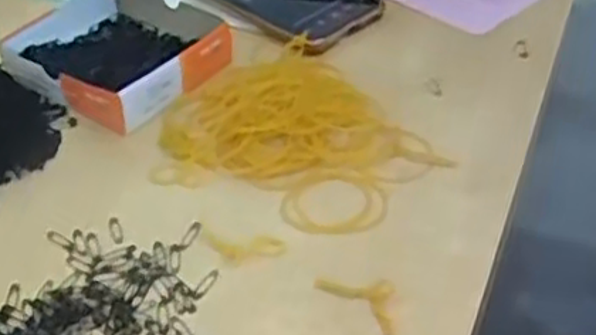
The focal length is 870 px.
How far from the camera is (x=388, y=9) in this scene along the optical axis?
60.7 cm

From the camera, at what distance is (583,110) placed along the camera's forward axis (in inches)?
30.97

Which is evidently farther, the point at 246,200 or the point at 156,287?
the point at 246,200

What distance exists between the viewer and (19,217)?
0.452 m

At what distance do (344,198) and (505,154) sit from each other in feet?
0.319

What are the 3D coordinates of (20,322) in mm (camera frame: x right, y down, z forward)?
(-125, 70, 391)

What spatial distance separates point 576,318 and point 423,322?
2.373 ft

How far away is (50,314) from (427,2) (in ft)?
1.186

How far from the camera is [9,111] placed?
0.499 metres

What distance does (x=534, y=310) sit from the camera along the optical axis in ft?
3.390

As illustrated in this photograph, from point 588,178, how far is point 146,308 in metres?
0.601

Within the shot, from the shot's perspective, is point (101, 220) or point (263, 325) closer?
point (263, 325)

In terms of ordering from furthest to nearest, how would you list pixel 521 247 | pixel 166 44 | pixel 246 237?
pixel 521 247 > pixel 166 44 > pixel 246 237

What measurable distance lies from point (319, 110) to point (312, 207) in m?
0.075

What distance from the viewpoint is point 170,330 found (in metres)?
0.383

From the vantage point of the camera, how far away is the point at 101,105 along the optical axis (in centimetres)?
50.5

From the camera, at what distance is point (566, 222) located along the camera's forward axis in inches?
36.51

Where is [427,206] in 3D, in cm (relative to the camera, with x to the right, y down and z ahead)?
(6.6, 2.0, 44.3)

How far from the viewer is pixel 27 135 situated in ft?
1.629

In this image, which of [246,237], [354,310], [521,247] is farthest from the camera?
[521,247]

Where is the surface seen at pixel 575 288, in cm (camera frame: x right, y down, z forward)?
(31.6, 13.8, 100.5)

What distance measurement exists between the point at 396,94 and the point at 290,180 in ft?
0.379

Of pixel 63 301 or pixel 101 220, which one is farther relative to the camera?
pixel 101 220
